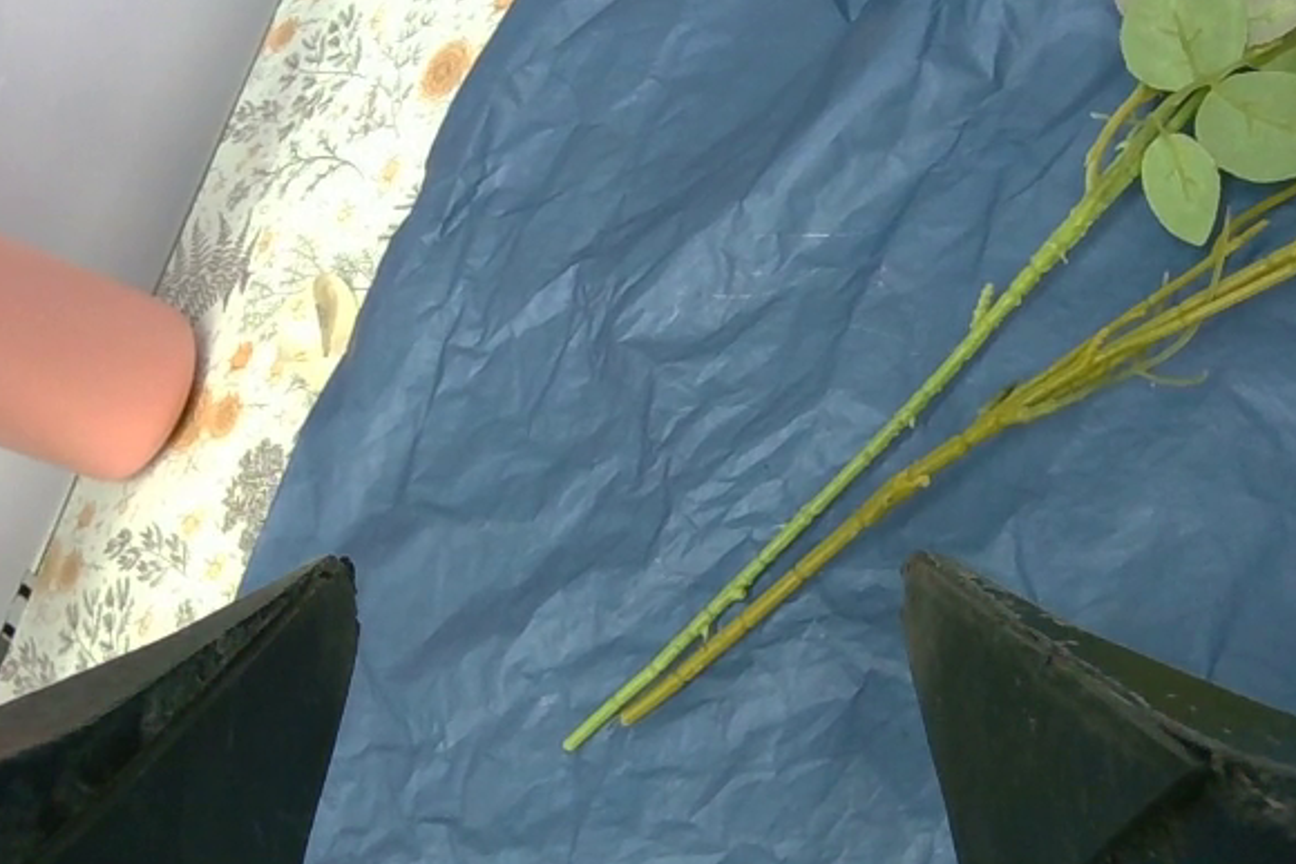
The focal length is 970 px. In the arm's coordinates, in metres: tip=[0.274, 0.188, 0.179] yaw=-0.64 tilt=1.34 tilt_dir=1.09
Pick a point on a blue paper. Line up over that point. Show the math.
Blue paper: pixel (570, 246)
Spot straight below the gripper: (975, 713)
Error right in the picture ≈ -0.146 m
Error up in the picture ≈ 0.218 m
Picture right, in the arm's axes = (cos(yaw), sin(yaw)) = (cos(-0.64), sin(-0.64)) = (0.802, -0.597)
Picture up, in the arm's axes = (-sin(yaw), cos(yaw)) = (0.597, 0.802)
Move = error right · picture right + error up · picture up = -0.146 · (0.802, -0.597) + 0.218 · (0.597, 0.802) = (0.013, 0.262) m
New position = tip + move = (0.274, 0.188) + (0.013, 0.262) = (0.287, 0.450) m
Distance to move = √(0.013² + 0.262²) = 0.262 m
Lined up to begin with (within 0.02 m)? 0.262 ≥ 0.02, so no
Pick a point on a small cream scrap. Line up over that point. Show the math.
Small cream scrap: pixel (329, 313)
Spot straight below the gripper: (975, 713)
Error right in the picture ≈ -0.319 m
Error up in the picture ≈ 0.248 m
Picture right, in the arm's axes = (cos(yaw), sin(yaw)) = (cos(-0.64), sin(-0.64)) = (0.802, -0.597)
Picture up, in the arm's axes = (-sin(yaw), cos(yaw)) = (0.597, 0.802)
Move = error right · picture right + error up · picture up = -0.319 · (0.802, -0.597) + 0.248 · (0.597, 0.802) = (-0.108, 0.389) m
New position = tip + move = (0.274, 0.188) + (-0.108, 0.389) = (0.166, 0.577) m
Distance to move = √((-0.108)² + 0.389²) = 0.404 m
Lined up to begin with (within 0.02 m)? 0.404 ≥ 0.02, so no
